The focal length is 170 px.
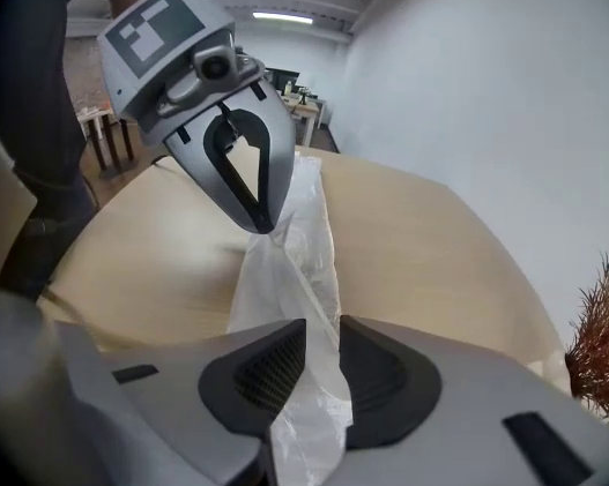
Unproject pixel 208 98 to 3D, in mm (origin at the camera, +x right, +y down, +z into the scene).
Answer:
(-70, -98, 91)

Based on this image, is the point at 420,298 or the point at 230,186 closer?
the point at 230,186

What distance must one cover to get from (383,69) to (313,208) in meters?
2.131

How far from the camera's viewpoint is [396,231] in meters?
0.306

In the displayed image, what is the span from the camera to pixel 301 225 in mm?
267

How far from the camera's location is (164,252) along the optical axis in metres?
0.191

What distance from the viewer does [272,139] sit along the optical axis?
111 millimetres

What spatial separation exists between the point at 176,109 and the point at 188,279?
164mm

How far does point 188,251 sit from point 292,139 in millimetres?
182

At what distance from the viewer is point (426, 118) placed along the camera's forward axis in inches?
29.64

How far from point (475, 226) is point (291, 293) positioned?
2.019 ft

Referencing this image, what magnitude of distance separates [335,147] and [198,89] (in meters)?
3.278

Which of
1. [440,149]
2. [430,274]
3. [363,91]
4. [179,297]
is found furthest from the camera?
[363,91]

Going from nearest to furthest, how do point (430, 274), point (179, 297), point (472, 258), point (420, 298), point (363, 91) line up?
point (179, 297) → point (420, 298) → point (430, 274) → point (472, 258) → point (363, 91)

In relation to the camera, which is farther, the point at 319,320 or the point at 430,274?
the point at 430,274

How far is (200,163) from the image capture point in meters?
0.106

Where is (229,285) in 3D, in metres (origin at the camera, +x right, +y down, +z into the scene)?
(-0.082, 0.047, 0.184)

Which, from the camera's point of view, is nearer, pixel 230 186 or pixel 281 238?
pixel 230 186

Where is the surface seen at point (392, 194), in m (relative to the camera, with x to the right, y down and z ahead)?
(0.232, -0.127, 0.412)

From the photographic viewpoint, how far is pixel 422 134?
0.809 m

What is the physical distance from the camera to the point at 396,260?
253 millimetres

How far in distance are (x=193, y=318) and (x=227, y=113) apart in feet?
0.594

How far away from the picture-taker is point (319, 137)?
10.545ft
